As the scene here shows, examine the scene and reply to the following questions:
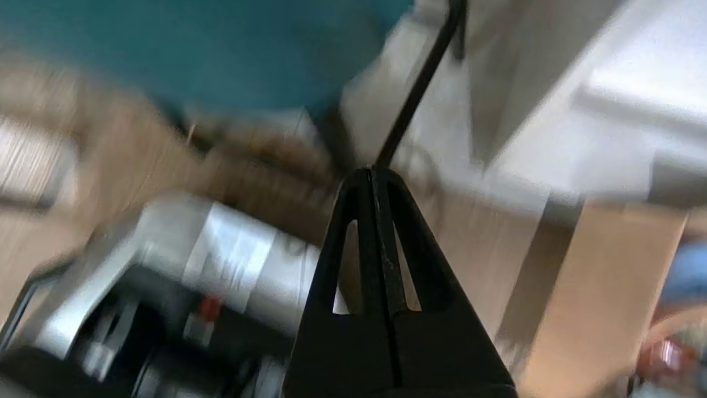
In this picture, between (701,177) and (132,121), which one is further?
(132,121)

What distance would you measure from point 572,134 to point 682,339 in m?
0.32

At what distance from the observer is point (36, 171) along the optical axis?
0.95 metres

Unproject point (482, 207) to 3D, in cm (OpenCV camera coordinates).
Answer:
(23.6, 1.5, 82.0)

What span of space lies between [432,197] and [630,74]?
19.21 inches

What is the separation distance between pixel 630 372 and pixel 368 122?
1.890 feet

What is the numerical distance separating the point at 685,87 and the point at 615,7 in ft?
0.37

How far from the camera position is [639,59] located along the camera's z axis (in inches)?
14.29

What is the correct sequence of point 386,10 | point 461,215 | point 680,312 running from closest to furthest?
point 386,10 → point 680,312 → point 461,215

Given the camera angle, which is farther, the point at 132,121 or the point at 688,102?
the point at 132,121

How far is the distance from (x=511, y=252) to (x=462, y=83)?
33.2cm

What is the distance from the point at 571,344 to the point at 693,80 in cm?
37.5

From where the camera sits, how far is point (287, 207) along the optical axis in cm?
86.7

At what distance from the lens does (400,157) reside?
0.86 metres

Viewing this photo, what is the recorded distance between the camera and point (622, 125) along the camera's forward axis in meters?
0.69

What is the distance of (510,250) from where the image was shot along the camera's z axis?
0.80m

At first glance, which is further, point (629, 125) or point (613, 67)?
point (629, 125)

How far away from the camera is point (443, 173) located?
33.06 inches

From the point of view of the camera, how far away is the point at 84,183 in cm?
93.4

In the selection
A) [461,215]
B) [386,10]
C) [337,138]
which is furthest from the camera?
[461,215]

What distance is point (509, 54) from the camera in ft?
2.81

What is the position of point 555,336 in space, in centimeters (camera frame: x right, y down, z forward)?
(27.6, 18.9, 61.6)

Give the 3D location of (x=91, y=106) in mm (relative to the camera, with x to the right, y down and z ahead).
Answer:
(-586, -206, 958)
